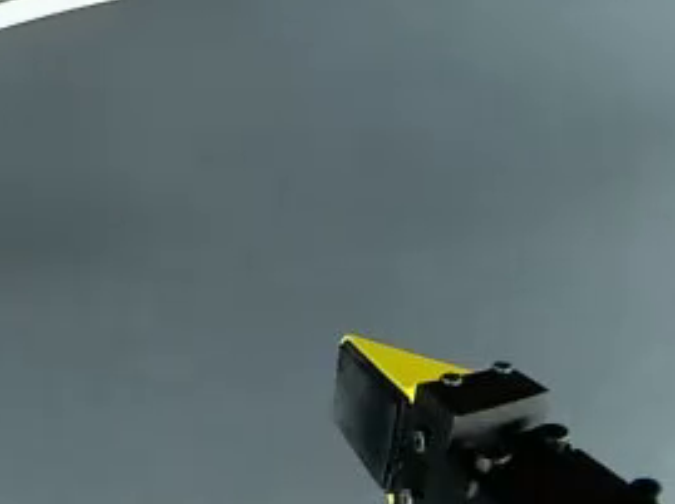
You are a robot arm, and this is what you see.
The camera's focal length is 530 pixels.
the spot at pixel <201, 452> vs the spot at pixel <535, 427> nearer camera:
The spot at pixel <535, 427>.
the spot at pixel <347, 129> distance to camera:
338 mm.
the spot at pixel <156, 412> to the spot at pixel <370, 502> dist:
199 mm.
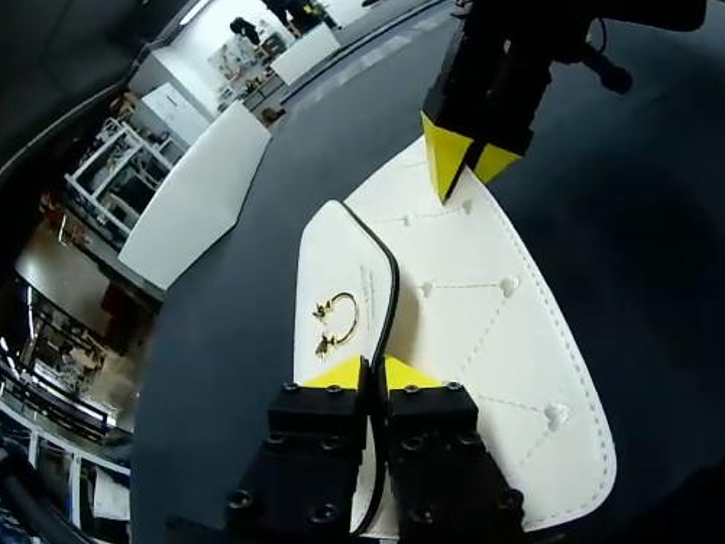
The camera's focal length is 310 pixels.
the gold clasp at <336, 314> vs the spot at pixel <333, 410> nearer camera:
The spot at pixel <333, 410>.
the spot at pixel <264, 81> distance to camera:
4618 mm.
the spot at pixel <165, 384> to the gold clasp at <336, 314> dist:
405 mm.
